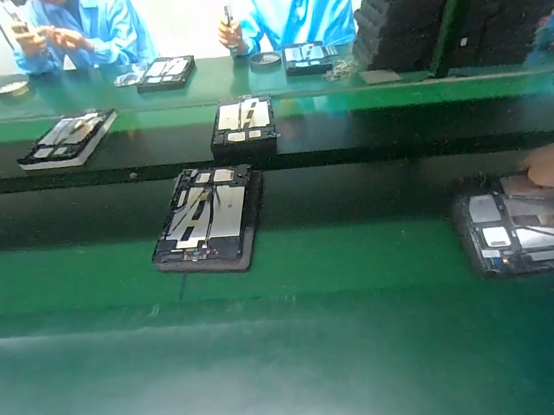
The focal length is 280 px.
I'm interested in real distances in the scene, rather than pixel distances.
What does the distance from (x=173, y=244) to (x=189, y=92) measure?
0.638m

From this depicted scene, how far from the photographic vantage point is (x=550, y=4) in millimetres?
813

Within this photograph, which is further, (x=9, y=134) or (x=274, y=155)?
(x=9, y=134)

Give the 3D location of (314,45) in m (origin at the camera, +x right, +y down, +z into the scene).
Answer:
(0.137, -0.588, 1.042)

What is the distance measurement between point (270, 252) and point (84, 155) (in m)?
0.584

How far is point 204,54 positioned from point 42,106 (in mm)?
738

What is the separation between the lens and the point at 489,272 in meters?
0.393

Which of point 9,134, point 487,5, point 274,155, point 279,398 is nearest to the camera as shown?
point 279,398

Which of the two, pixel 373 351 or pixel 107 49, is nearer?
pixel 373 351

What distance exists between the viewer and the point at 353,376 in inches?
13.17

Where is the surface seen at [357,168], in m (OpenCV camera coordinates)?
(0.167, -0.079, 0.588)

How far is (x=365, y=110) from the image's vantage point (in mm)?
866

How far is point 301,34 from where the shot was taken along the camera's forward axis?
45.89 inches

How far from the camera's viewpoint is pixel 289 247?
0.488 m

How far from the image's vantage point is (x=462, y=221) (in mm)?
427

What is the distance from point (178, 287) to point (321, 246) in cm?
24.0

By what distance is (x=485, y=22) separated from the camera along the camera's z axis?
81.8 cm

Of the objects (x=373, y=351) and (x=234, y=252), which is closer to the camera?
(x=373, y=351)

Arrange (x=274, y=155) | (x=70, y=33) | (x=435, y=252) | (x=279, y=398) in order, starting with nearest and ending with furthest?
(x=279, y=398) → (x=435, y=252) → (x=274, y=155) → (x=70, y=33)

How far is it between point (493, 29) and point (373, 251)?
2.784 ft

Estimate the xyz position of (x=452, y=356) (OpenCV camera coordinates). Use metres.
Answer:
(0.211, 0.180, 0.341)

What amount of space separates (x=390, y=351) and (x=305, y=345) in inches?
4.12

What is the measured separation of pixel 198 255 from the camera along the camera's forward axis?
0.468 meters
